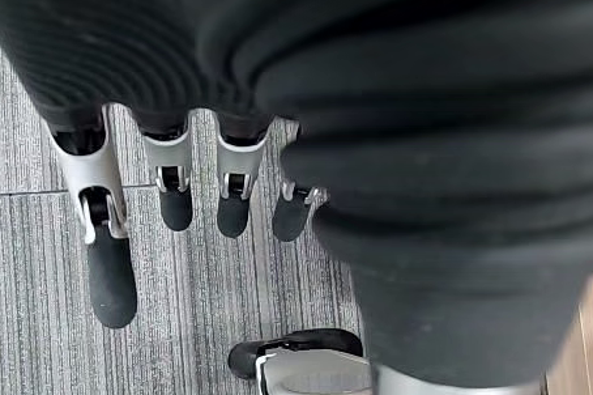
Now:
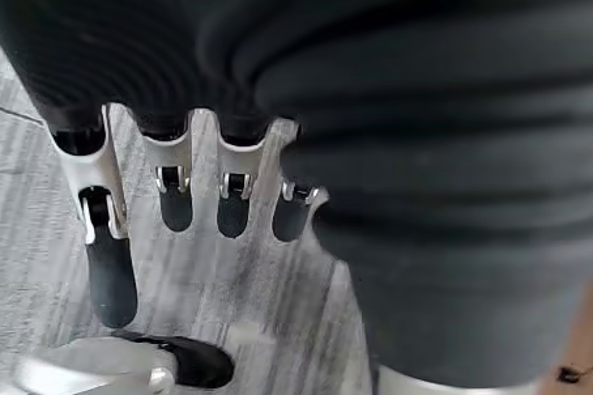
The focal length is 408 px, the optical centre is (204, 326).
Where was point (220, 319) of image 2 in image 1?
[326, 301]
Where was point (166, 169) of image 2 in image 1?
on the gripper
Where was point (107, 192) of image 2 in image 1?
on the gripper
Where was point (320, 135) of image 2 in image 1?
on the gripper
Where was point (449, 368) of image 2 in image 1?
on the gripper
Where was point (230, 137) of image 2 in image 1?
on the gripper
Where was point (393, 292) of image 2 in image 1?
on the gripper
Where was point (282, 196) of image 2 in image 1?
on the gripper
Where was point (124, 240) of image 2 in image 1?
on the gripper
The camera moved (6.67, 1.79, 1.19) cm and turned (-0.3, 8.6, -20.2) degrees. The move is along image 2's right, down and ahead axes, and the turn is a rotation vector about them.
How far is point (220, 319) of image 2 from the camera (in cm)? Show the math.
Same point in image 1: (326, 301)
Lens distortion: small
Without the rotation = (326, 301) rotated by (0.3, -8.6, 20.2) degrees = (264, 332)
Disparity in x = 264 - 220 = 44 px
Pixels from centre = 264 - 204 = 60 px
Depth = (focal length * move right - pixels from centre * move ahead) / disparity = (408 * 6.67 - 60 * 1.19) / 44 = (2721.36 - 71.4) / 44 = 2649.96 / 44 = 60.2 cm
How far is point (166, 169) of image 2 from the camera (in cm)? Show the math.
Same point in image 1: it moves with the camera, so can't triangulate
Depth by eye ≈ 17.0 cm
